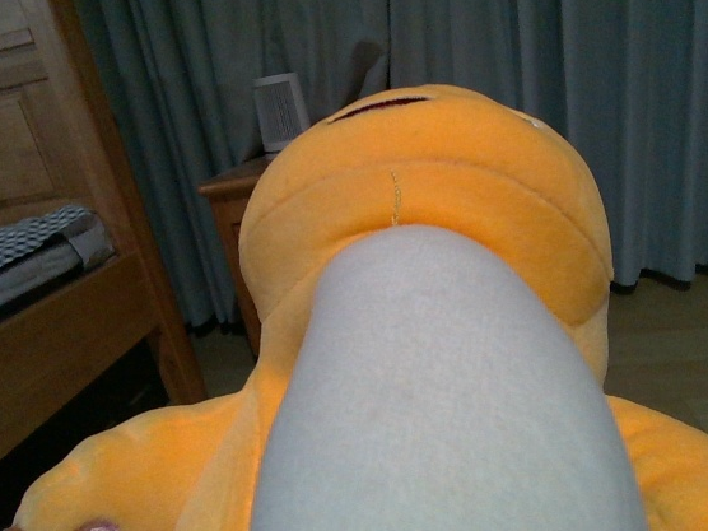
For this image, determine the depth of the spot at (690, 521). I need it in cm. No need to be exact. About 9 cm.
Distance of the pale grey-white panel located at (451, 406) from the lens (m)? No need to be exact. About 0.07 m.
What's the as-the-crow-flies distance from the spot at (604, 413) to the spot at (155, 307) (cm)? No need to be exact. About 93 cm.
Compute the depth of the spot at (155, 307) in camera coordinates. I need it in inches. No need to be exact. About 36 in.
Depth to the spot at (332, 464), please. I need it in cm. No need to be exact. About 7 cm.
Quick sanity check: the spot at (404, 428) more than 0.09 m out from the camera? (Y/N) N.
